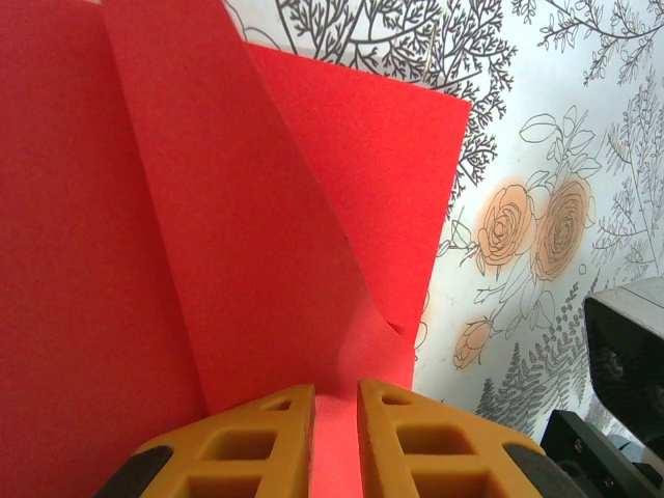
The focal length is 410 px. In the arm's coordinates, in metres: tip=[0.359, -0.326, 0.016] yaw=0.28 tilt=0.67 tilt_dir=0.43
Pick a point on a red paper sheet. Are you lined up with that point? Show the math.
Red paper sheet: at (100, 378)
Going straight down, the gripper lands at: (334, 400)
Offset right in the image ≈ -0.043 m
Offset up in the image ≈ 0.026 m
Image right, in the arm's axes = (cos(yaw), sin(yaw)) = (cos(0.28), sin(0.28)) = (0.961, 0.276)
Image up, in the arm's axes = (-sin(yaw), cos(yaw)) = (-0.276, 0.961)
Move = offset right · image right + offset up · image up = -0.043 · (0.961, 0.276) + 0.026 · (-0.276, 0.961) = (-0.048, 0.013) m
Target = tip + move = (0.359, -0.326) + (-0.048, 0.013) = (0.311, -0.313) m
Distance to move = √((-0.048)² + 0.013²) = 0.050 m
Lined up (within 0.02 m)? 0.050 ≥ 0.02, so no
